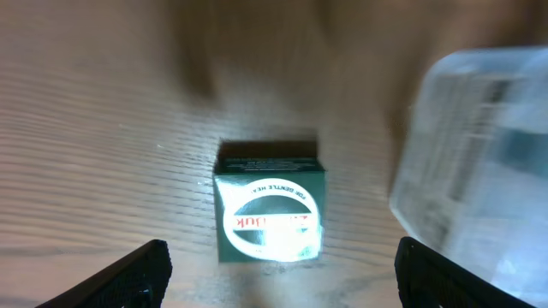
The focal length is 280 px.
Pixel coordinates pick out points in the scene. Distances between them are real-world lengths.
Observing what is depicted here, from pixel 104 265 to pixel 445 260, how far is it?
213 millimetres

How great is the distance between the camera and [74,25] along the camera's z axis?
0.467ft

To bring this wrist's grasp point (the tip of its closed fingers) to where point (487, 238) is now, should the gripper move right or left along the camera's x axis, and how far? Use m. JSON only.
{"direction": "right", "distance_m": 0.086}

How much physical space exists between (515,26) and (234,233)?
203mm

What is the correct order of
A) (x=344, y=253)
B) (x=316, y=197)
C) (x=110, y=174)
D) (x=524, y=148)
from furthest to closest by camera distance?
(x=344, y=253) > (x=110, y=174) > (x=316, y=197) > (x=524, y=148)

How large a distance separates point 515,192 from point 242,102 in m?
0.133

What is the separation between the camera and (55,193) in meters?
0.174

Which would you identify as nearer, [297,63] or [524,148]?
[524,148]

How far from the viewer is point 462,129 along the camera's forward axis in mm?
130

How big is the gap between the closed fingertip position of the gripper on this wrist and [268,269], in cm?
12.8

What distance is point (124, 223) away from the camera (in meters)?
0.186

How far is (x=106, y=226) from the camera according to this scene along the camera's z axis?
185mm

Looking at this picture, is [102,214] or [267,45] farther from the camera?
[102,214]

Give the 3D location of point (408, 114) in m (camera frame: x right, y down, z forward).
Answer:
(0.084, -0.026, 0.177)

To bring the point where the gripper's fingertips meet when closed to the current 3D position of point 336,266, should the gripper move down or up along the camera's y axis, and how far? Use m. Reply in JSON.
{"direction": "down", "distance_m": 0.053}

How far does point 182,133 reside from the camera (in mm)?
168

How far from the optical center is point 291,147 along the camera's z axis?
6.98 inches

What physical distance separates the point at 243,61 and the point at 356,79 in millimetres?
68

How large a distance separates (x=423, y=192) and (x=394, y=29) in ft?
0.309

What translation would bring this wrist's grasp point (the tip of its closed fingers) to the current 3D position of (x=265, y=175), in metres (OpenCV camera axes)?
(-0.005, -0.023, 0.046)

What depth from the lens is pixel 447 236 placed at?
0.434 feet

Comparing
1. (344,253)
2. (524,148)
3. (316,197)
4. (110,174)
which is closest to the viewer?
(524,148)

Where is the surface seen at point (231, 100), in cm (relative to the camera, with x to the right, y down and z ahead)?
(-2.6, -3.2, 16.4)

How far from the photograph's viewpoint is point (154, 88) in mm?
157

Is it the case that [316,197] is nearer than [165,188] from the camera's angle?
Yes

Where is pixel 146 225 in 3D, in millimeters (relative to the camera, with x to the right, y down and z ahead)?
(-88, 48, 188)
